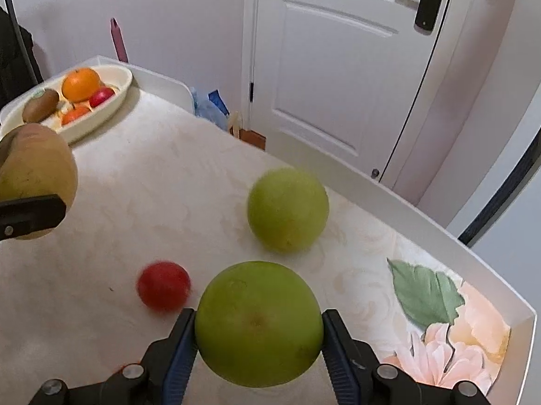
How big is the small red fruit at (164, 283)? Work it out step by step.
True size ≈ 3.1 cm
Edges: (155, 312), (172, 261)
Size in pixels = √((172 - 155)² + (312 - 261)²) = 54 px
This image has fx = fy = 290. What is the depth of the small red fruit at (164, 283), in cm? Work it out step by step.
Distance from the camera = focal length · true size / size in pixels = 290 · 3.1 / 54 = 16.6 cm
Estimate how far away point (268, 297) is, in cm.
9.9
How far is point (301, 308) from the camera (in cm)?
10.0
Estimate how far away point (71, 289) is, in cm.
16.8
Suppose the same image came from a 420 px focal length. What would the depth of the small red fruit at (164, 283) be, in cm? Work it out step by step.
Distance from the camera = focal length · true size / size in pixels = 420 · 3.1 / 54 = 24.1 cm
